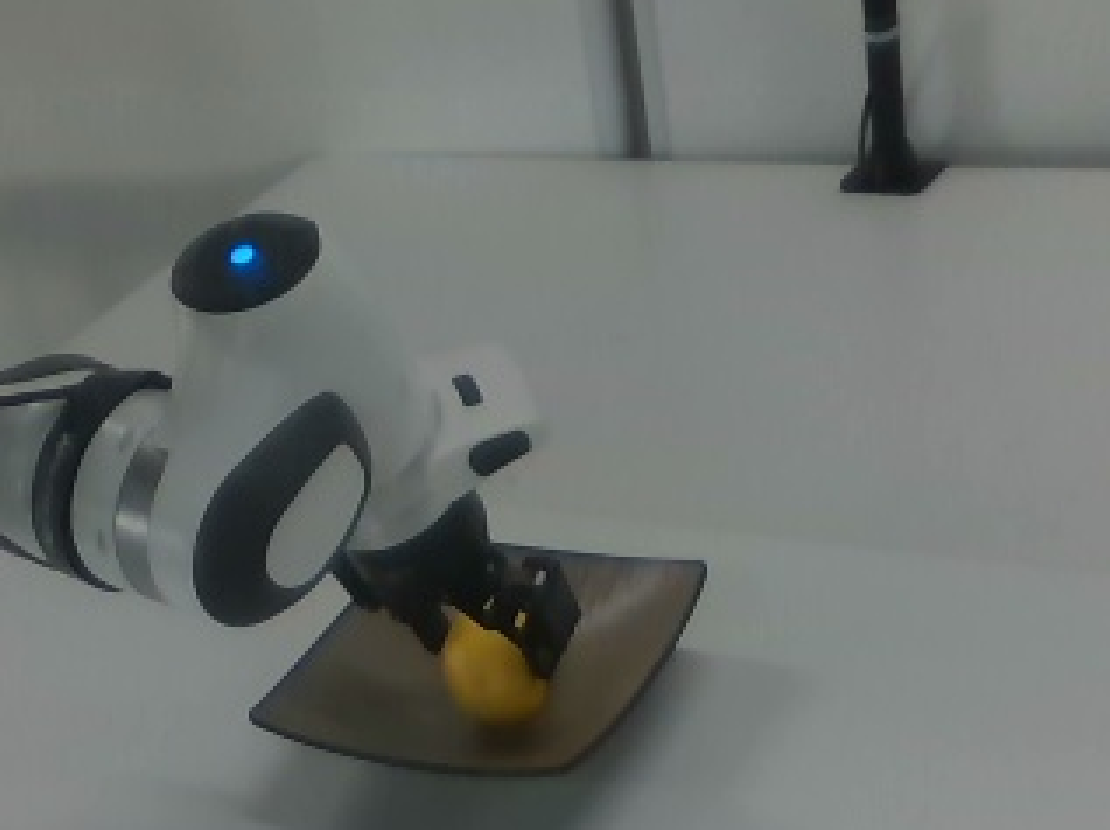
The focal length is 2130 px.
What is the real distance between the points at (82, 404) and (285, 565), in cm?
12.2
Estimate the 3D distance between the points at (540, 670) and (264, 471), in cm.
30.6
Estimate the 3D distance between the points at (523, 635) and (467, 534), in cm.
8.7
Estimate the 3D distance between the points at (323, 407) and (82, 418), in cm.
11.1
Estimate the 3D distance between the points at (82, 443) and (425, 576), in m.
0.210
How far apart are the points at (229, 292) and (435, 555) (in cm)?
21.0
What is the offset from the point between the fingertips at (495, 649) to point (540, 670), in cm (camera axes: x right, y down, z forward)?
2.5, 1.1, -3.3
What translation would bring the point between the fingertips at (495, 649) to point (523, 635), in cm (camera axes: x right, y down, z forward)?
1.4, -0.9, -6.7
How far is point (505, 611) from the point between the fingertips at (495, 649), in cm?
7.6
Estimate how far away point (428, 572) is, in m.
1.083
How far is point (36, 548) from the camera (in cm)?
98.0
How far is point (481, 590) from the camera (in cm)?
111.7
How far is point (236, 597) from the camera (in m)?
0.933
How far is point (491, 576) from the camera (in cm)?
111.3
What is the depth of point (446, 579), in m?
1.091
